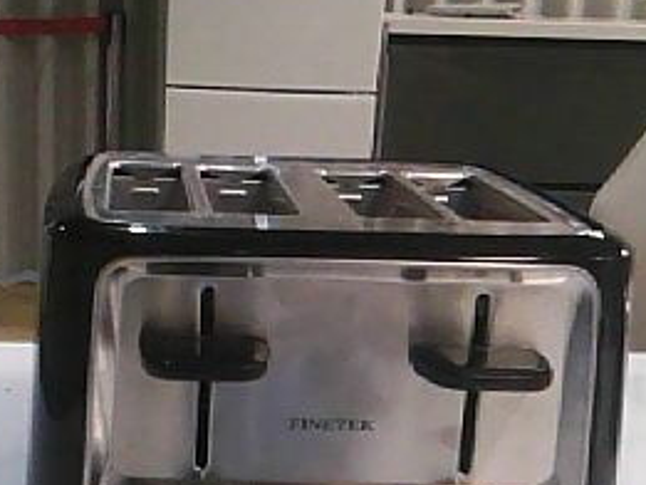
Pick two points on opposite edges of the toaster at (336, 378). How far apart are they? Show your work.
Real size ≈ 24.9 cm
Opposite edges: (45, 362), (623, 394)
Apparent size = √((623 - 45)² + (394 - 362)²) = 579 px
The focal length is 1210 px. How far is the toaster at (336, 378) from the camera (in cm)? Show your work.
Depth = focal length · real size / apparent size = 1210 · 24.9 / 579 = 52.0 cm
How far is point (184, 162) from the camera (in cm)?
70.1
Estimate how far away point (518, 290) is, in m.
0.51
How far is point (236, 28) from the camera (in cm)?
336.5
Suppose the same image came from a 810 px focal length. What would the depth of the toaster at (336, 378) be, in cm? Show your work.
Depth = focal length · real size / apparent size = 810 · 24.9 / 579 = 34.8 cm
